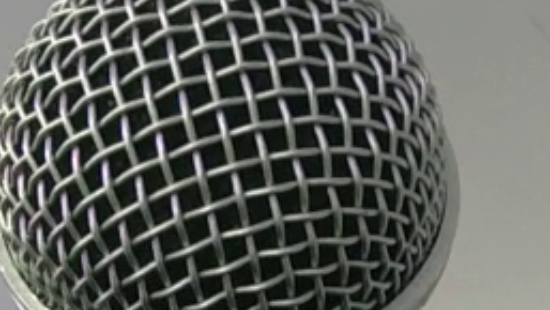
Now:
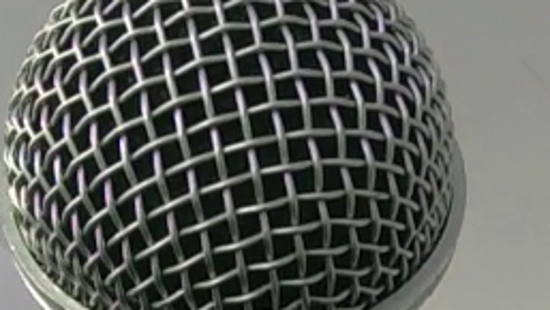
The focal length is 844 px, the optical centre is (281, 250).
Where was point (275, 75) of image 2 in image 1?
moved
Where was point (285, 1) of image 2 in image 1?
moved
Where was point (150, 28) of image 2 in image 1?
moved
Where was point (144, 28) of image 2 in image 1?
moved
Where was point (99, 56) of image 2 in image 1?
moved
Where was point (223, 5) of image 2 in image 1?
moved
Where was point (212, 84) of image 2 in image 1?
moved
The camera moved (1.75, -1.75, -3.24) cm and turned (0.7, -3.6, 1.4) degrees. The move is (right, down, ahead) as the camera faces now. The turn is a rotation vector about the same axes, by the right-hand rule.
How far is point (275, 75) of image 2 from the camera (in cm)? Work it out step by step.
Same point in image 1: it moved, so can't triangulate
Estimated depth ≈ 8.6 cm
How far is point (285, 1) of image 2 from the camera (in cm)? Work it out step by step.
Same point in image 1: it moved, so can't triangulate
Estimated depth ≈ 9.1 cm
